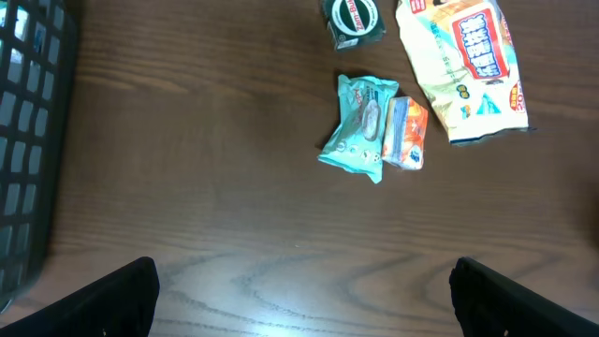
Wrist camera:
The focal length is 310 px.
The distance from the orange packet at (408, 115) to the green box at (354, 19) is 0.13m.
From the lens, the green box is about 0.36m away.
